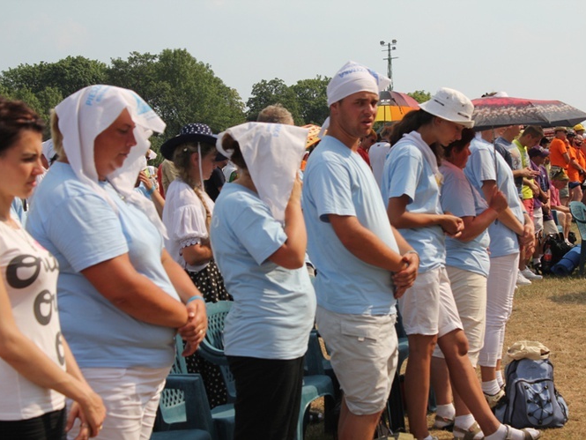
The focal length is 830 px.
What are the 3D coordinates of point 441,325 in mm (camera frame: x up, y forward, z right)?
(-568, 4427, 800)

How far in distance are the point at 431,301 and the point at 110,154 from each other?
2.20 metres

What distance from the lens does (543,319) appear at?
819cm

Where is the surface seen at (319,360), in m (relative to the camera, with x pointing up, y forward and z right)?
(-0.78, 4.59, 0.15)

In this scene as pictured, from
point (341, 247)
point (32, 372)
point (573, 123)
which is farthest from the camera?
point (573, 123)

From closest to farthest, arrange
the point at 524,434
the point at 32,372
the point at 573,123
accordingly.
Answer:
1. the point at 32,372
2. the point at 524,434
3. the point at 573,123

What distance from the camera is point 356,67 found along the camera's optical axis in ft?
12.5

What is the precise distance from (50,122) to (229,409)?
188 cm

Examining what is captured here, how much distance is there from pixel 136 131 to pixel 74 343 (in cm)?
66

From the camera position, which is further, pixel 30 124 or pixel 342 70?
pixel 342 70

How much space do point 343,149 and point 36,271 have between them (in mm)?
1805

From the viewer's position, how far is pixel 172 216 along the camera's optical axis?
4.57m

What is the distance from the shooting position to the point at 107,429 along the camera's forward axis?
2406 millimetres

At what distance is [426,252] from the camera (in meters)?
4.23

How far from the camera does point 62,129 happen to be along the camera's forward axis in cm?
245

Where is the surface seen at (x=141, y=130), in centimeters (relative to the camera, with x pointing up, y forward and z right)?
(28, 255, -47)

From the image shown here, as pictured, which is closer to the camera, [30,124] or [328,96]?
[30,124]

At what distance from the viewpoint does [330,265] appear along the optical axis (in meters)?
3.64

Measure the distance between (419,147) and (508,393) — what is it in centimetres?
176

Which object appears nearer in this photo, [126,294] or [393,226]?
[126,294]

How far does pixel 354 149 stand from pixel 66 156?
164cm

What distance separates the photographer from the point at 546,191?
1156 centimetres

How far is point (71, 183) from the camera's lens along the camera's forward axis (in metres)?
2.37
